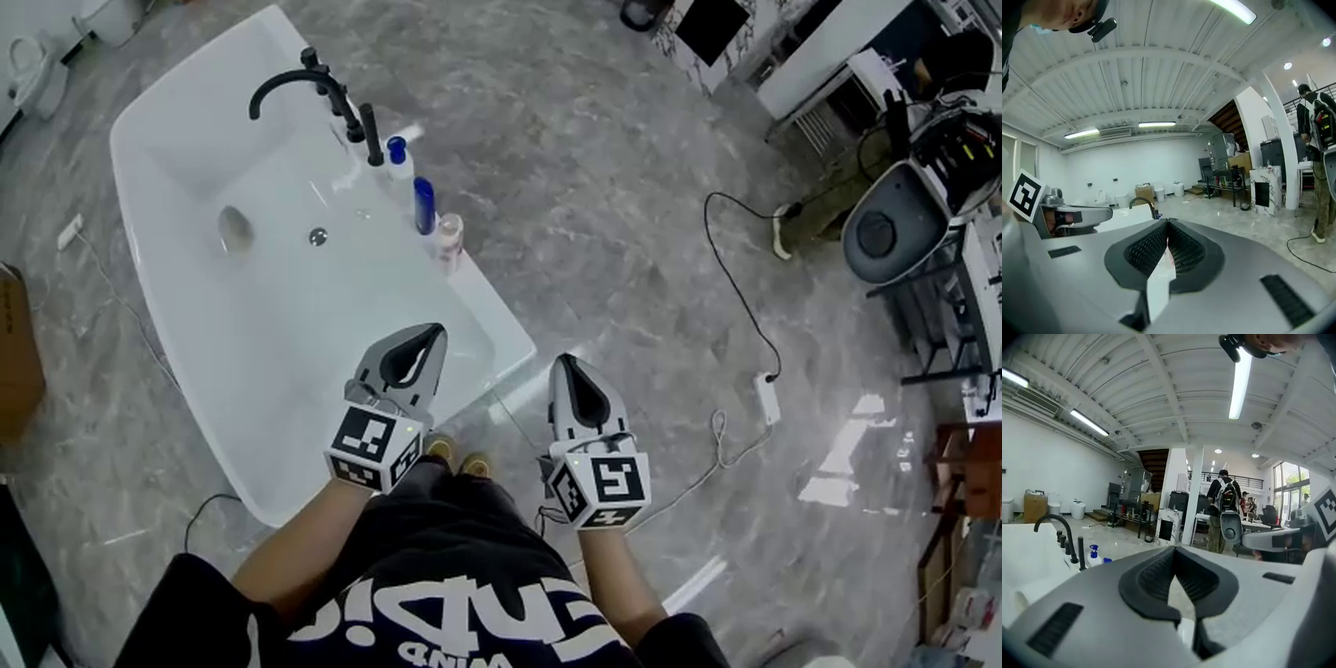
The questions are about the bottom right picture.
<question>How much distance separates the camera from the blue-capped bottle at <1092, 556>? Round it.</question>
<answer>34 cm.</answer>
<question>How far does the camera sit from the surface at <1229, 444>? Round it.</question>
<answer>212 cm.</answer>
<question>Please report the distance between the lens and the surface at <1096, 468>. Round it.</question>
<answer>324 cm.</answer>
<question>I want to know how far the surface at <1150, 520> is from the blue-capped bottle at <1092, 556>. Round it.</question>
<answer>259 cm.</answer>
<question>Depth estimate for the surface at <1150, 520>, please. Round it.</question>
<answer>291 cm.</answer>
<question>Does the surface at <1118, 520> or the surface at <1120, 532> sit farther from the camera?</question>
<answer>The surface at <1118, 520>.</answer>
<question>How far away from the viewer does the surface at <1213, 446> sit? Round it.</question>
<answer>231 cm.</answer>
